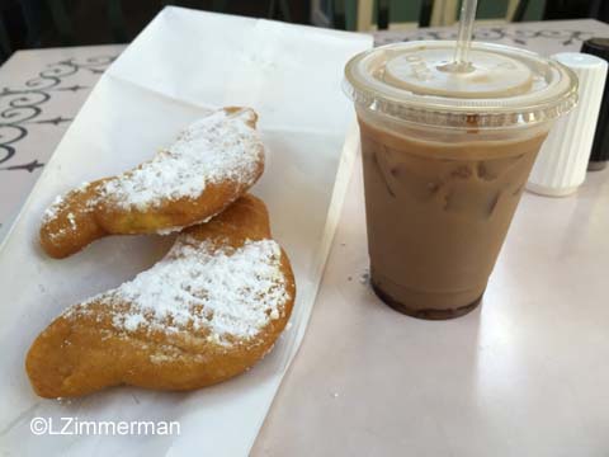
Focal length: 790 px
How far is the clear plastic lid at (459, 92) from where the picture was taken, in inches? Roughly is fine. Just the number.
13

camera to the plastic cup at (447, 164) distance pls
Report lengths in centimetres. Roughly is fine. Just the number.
33

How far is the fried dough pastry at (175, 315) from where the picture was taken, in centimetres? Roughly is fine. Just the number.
34

